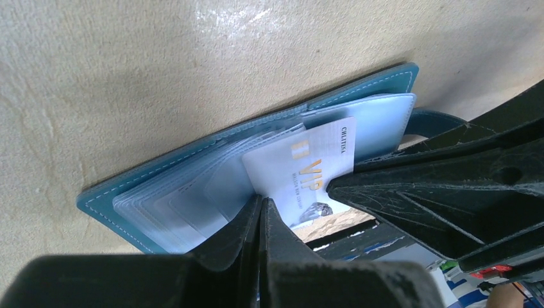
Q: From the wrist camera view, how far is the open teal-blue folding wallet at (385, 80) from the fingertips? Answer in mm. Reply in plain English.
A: The gap between the jaw tips and the open teal-blue folding wallet at (385, 80) is about 86 millimeters.
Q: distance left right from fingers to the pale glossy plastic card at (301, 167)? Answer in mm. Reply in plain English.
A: The lateral shift required before the jaws line up with the pale glossy plastic card at (301, 167) is 21 millimeters right.
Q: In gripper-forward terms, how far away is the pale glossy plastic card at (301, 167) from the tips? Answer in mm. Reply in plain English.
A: Measured along the approach axis, the fingertips are short of the pale glossy plastic card at (301, 167) by 8 millimeters.
